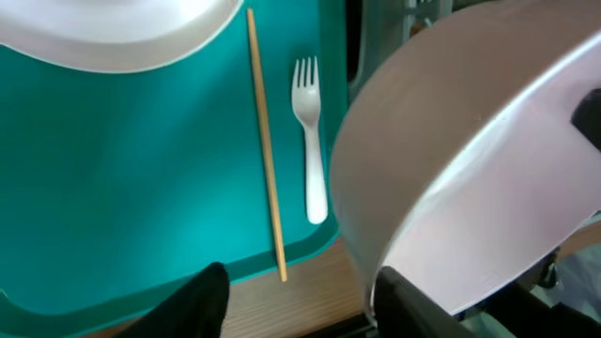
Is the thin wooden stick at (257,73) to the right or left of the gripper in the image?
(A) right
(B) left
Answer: B
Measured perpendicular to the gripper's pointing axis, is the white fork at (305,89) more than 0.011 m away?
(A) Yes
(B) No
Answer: A
